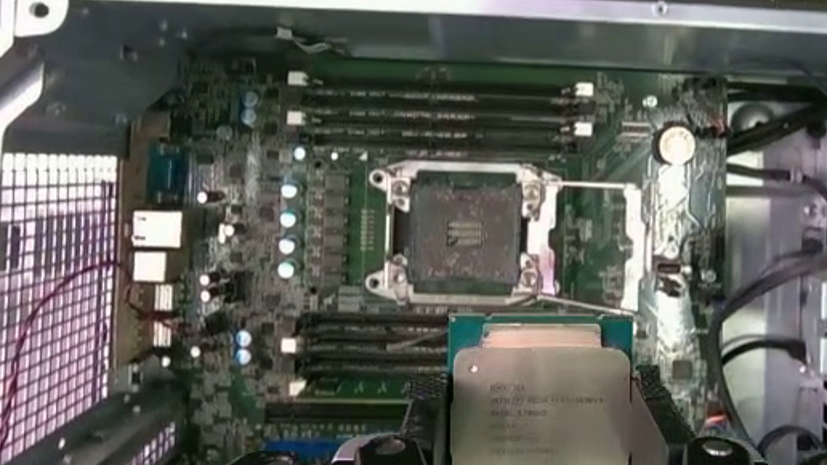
For my lab report, what is the width of the square grey nest at (x=463, y=230)?
[A] 0.06 m
[B] 0.13 m
[C] 0.27 m
[D] 0.58 m
[A]
what depth is the square grey nest at (x=463, y=230) at
[A] 2.38 m
[B] 1.25 m
[C] 0.34 m
[D] 0.65 m
[C]
